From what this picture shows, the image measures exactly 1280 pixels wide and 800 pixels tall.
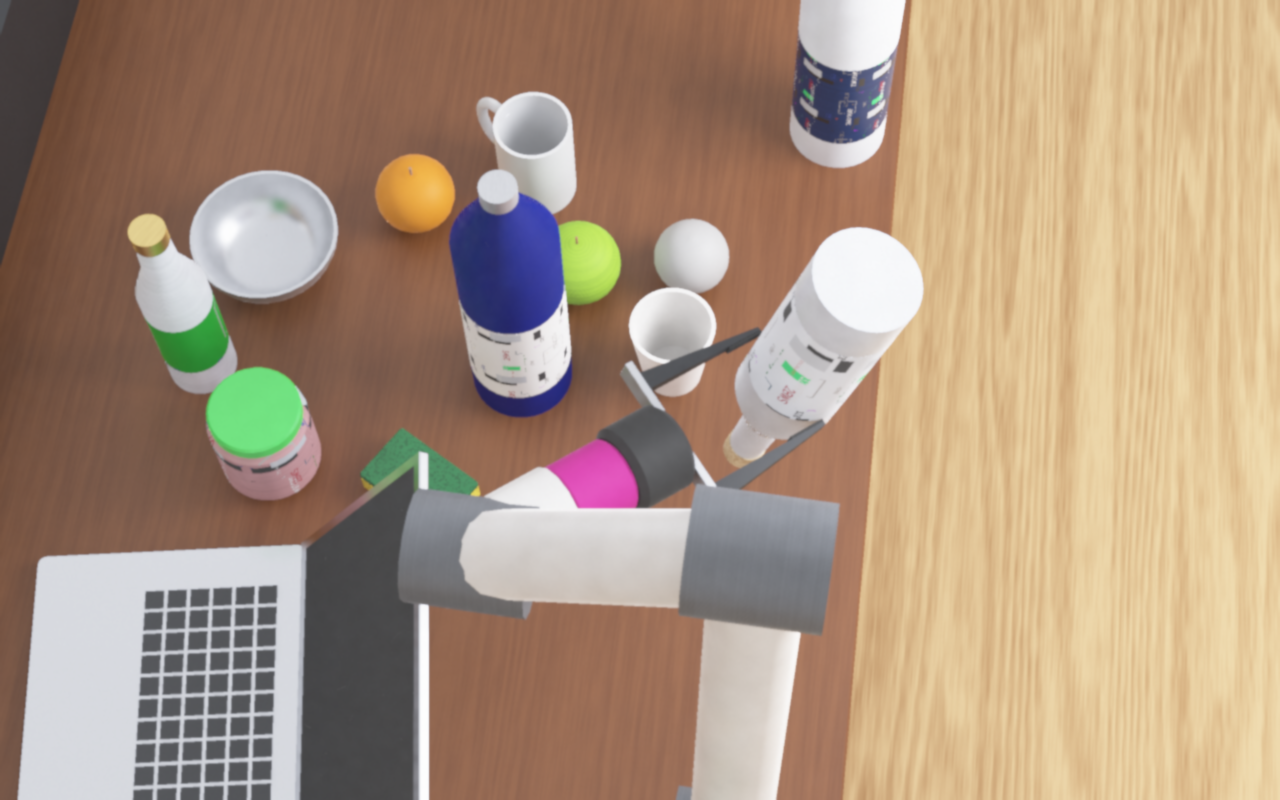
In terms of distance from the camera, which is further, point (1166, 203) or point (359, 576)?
point (1166, 203)

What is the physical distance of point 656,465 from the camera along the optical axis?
145.7 centimetres

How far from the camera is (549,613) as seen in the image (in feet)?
5.936

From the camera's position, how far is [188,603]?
180.5 cm

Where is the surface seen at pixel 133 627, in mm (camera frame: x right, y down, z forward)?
(-423, 190, 1796)

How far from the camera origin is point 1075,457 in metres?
2.667

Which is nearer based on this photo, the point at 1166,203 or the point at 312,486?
the point at 312,486

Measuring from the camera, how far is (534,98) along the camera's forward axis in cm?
192.8

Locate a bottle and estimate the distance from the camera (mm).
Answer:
(823, 338), 1419 mm

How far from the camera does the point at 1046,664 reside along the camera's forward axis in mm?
2548

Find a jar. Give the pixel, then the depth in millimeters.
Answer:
(263, 434), 1779 millimeters

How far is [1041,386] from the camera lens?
2.711m

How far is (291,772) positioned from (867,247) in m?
0.671

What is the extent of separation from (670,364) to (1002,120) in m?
1.491

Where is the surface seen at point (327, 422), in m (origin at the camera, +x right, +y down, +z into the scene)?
(-0.275, 0.020, 1.891)

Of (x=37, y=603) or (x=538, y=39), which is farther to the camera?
(x=538, y=39)

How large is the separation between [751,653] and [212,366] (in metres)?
0.764

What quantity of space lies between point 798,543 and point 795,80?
82.4cm

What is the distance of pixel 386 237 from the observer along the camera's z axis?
197.4cm
